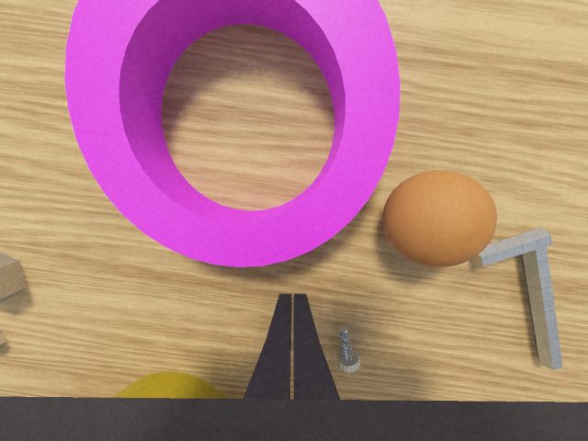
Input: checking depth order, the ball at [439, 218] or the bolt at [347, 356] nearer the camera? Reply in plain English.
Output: I'd say the ball.
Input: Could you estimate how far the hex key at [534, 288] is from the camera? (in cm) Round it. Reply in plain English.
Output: The camera is 11 cm from the hex key at [534, 288].
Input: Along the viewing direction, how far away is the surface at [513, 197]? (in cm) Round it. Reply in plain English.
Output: It's roughly 10 cm from the lens.
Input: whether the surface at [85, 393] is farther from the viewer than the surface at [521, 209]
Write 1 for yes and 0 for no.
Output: 1
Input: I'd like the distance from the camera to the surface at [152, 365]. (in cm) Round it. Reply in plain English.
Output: It's about 13 cm away.
